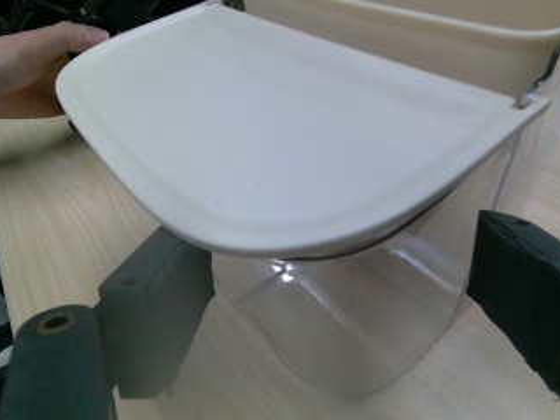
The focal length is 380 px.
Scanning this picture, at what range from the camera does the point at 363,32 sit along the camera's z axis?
116mm

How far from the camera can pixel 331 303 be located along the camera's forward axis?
0.203m

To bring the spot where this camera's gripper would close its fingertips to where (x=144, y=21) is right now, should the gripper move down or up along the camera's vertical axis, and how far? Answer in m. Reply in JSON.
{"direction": "up", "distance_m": 0.151}

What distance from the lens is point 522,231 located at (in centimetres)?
8.1

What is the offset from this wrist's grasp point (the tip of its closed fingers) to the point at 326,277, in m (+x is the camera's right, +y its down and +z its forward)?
(0.009, 0.032, 0.104)

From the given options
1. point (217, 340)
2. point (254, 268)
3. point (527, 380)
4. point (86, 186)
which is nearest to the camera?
point (527, 380)

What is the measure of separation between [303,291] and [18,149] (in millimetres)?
334

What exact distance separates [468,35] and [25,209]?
1.095 ft

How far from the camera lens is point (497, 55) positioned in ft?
0.319

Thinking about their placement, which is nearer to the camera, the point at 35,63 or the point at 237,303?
the point at 237,303

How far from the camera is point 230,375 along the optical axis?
187 mm

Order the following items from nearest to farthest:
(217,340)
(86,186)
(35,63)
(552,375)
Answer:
(552,375) < (217,340) < (35,63) < (86,186)

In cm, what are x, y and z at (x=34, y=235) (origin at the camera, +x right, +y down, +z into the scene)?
(-17.8, 1.8, 28.9)

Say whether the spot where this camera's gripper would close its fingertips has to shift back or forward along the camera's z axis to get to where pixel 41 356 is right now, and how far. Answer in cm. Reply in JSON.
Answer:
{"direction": "back", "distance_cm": 5.3}

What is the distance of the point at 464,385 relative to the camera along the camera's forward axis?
16.2 centimetres

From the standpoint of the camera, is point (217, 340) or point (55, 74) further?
point (55, 74)

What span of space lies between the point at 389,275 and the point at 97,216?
0.215 metres

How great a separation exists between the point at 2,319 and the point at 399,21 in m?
1.312

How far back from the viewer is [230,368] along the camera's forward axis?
0.621 ft

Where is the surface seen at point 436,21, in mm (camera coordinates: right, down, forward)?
(45, -54, 105)

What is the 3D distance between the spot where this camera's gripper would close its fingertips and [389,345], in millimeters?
98

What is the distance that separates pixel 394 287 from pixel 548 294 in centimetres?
13.4

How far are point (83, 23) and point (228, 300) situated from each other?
0.232 m

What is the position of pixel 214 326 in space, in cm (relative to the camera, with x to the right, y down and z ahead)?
(-3.5, 6.3, 20.8)

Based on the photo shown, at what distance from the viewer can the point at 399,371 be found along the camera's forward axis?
6.74 inches

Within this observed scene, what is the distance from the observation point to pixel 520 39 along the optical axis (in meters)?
0.091

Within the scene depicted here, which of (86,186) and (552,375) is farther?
(86,186)
